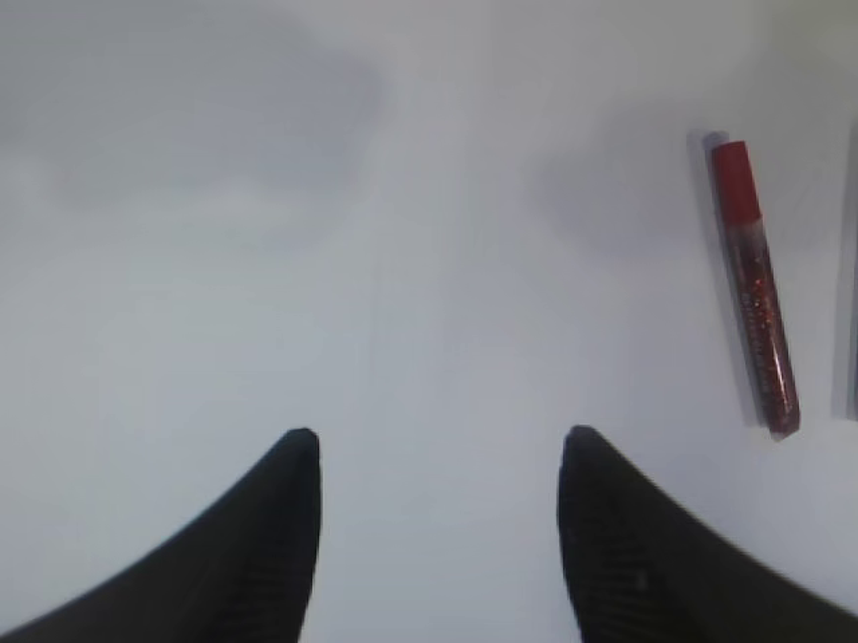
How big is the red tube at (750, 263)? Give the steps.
Real size ≈ 12.7 cm
Endpoints: (726, 143), (785, 436)
Size in pixels = √((785 - 726)² + (436 - 143)²) = 299 px
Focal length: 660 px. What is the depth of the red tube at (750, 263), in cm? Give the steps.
Depth = focal length × real size / size in pixels = 660 × 12.7 / 299 = 28.0 cm
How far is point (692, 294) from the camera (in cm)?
28.1
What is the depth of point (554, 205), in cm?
27.0
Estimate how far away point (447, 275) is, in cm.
26.8
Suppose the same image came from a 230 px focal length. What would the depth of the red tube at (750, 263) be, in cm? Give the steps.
Depth = focal length × real size / size in pixels = 230 × 12.7 / 299 = 9.8 cm
